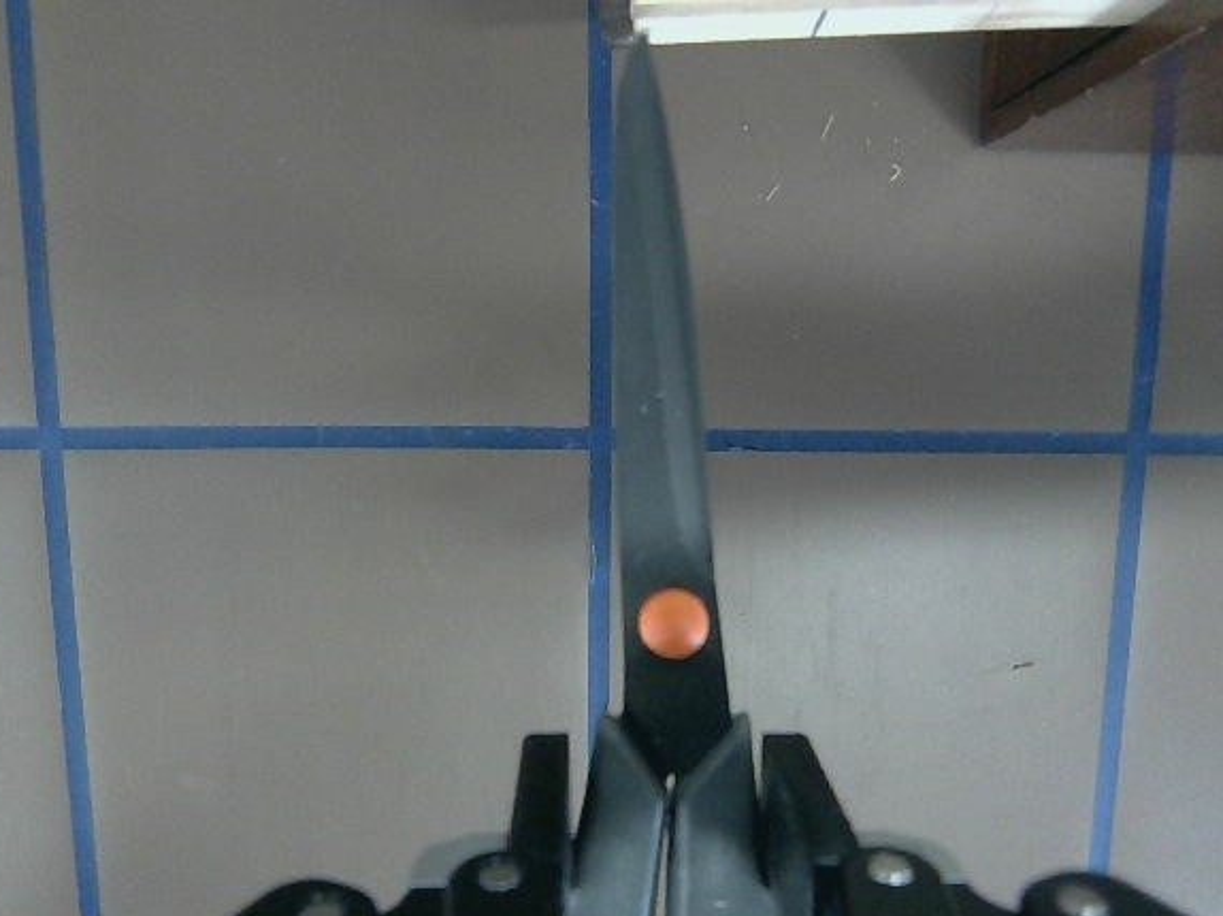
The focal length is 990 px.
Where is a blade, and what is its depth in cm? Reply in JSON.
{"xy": [674, 697], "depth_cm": 13.7}
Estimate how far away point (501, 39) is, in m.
0.42
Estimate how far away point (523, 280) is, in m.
0.43
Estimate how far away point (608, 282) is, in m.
0.43
